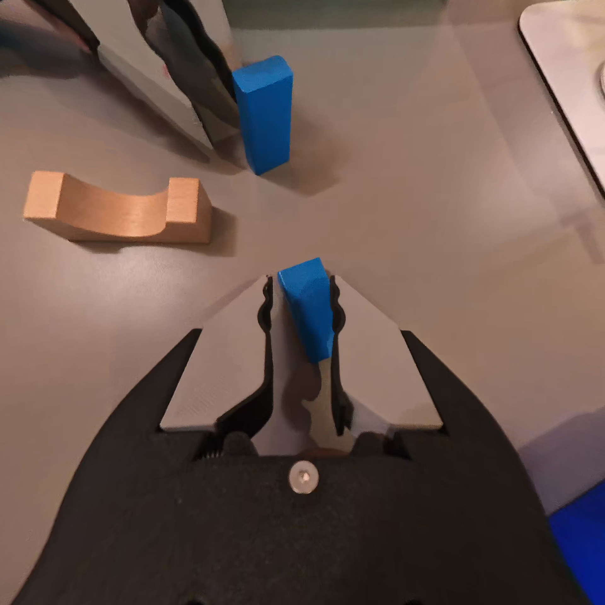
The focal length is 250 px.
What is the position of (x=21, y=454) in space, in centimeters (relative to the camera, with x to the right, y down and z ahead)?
(-15.5, 8.4, 14.0)

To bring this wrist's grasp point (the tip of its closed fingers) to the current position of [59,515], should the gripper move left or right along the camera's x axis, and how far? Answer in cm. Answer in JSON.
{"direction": "left", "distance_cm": 4.6}

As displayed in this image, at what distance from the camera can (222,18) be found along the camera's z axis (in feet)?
0.481

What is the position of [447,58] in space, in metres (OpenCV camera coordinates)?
(0.128, -0.216, 0.225)

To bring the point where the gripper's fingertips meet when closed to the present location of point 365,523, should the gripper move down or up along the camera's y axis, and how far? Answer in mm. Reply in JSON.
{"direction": "down", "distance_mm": 52}

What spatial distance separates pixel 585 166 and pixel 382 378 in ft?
0.953

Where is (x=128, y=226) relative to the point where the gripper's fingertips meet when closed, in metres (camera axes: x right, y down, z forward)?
(-0.111, -0.034, 0.009)

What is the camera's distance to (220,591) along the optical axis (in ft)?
0.122

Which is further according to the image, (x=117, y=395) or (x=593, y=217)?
(x=593, y=217)

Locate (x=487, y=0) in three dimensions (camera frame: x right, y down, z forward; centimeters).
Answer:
(17.7, -28.9, 24.3)

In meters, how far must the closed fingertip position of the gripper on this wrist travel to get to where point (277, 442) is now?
0.100

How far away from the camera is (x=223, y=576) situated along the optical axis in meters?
0.038

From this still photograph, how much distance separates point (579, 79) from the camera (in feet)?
0.746

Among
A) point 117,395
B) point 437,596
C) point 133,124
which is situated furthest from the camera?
point 133,124

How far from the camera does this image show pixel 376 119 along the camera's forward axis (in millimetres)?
206

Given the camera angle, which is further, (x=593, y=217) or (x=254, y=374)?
(x=593, y=217)

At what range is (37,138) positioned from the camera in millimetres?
178

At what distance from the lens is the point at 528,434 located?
167 mm

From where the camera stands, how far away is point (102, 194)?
0.520 ft

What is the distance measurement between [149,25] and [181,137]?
4.17 inches

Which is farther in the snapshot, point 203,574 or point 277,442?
point 277,442

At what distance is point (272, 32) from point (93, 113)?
0.519ft

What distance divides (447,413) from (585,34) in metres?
0.403

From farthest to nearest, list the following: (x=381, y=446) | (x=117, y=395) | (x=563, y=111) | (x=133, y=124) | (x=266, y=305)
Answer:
(x=563, y=111)
(x=133, y=124)
(x=117, y=395)
(x=266, y=305)
(x=381, y=446)

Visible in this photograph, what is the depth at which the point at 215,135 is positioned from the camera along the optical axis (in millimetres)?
190

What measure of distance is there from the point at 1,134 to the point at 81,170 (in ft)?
0.199

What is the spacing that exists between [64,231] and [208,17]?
14.8cm
